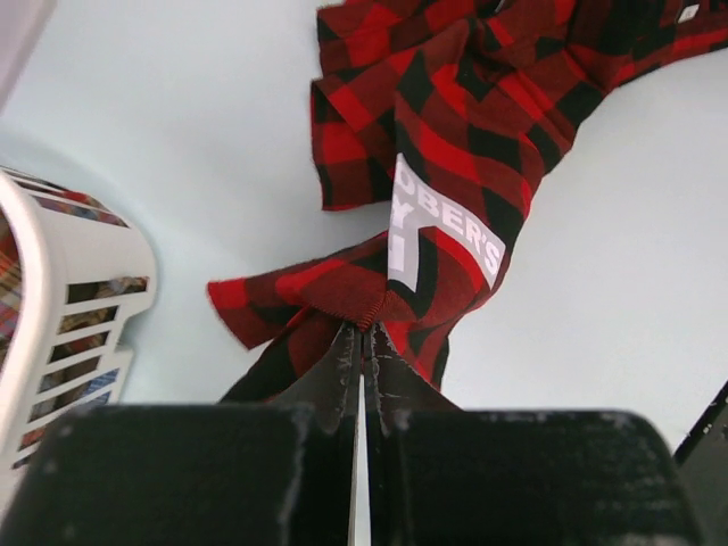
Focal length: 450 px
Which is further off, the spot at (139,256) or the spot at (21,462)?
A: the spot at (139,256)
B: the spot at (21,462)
A
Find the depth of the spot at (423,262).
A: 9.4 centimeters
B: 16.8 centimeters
B
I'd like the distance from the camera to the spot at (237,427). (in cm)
3.3 centimeters
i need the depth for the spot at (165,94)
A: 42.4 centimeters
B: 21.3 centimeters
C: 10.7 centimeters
A
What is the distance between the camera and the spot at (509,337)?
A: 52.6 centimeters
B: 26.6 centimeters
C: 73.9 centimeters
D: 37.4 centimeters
D
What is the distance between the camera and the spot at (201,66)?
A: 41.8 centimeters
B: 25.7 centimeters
A
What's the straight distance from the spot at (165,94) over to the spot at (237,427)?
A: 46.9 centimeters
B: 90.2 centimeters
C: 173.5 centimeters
A
